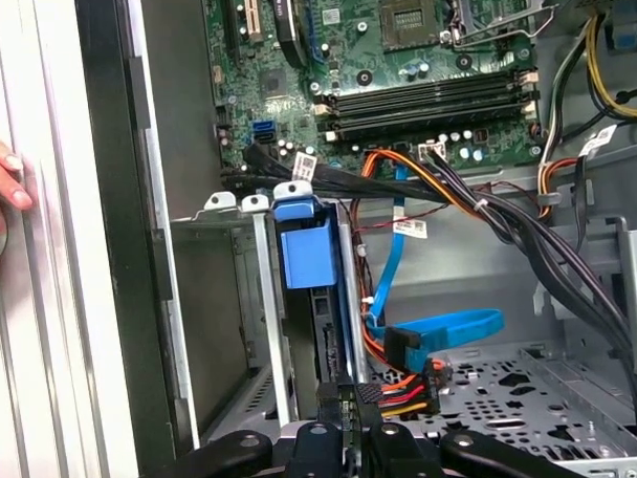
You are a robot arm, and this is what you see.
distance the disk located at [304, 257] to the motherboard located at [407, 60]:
20.9 cm
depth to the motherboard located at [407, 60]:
31.8 cm
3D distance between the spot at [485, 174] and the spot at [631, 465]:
20.9 cm
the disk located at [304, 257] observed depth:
18.8 cm
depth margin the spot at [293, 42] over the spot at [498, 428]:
4.1 cm
